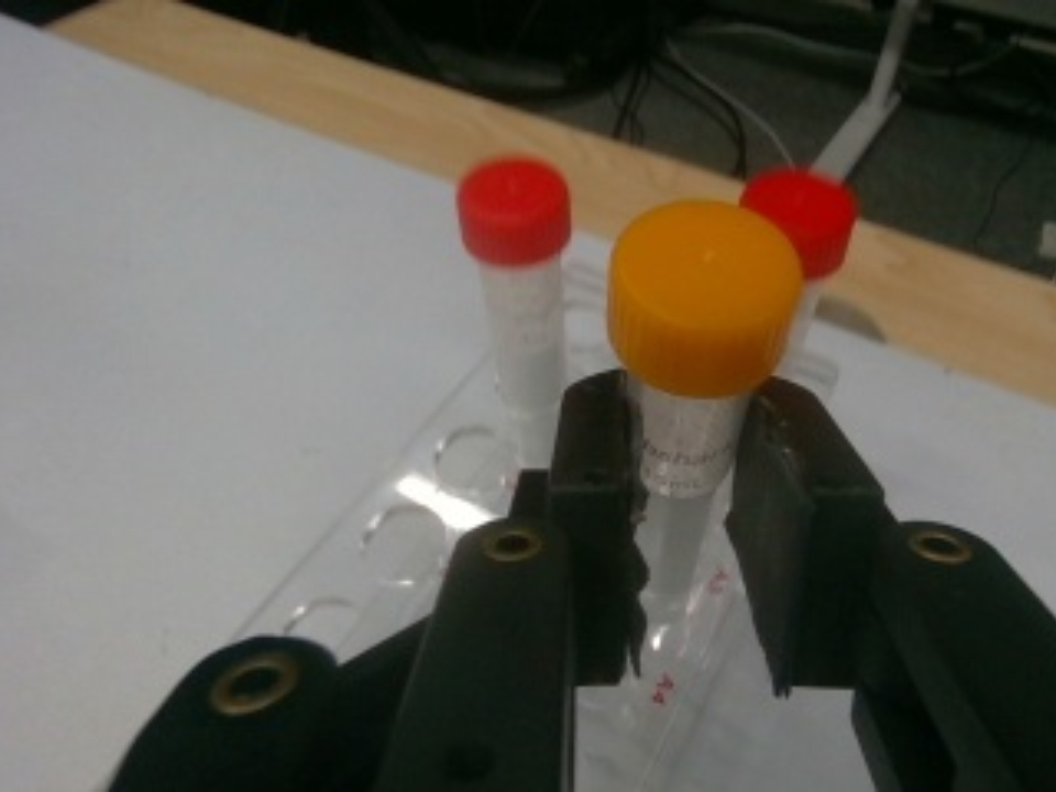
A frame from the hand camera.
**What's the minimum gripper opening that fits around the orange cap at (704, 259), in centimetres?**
1.6

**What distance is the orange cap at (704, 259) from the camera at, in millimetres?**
64

